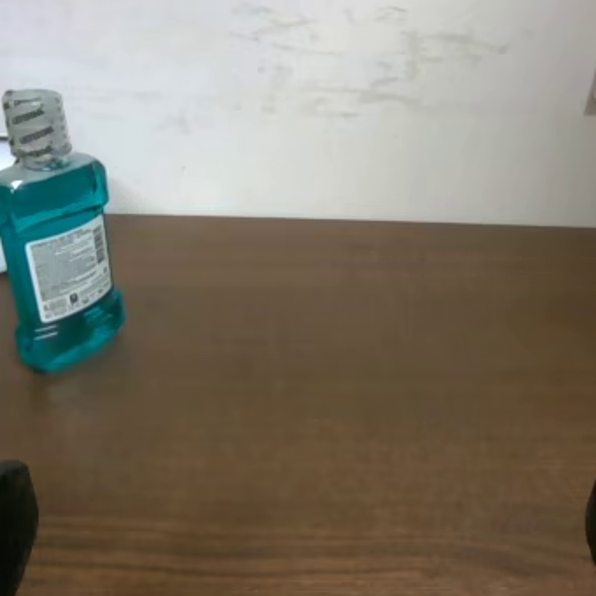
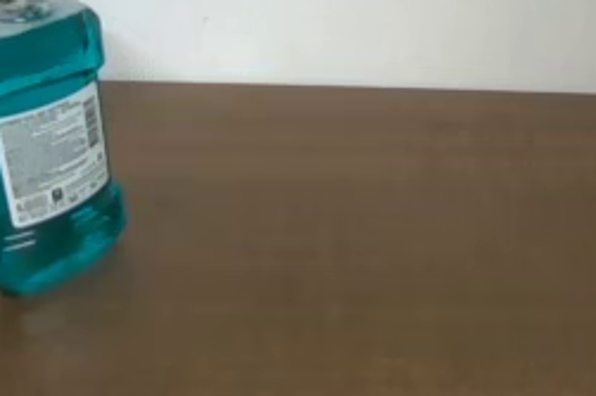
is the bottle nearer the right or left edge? Left
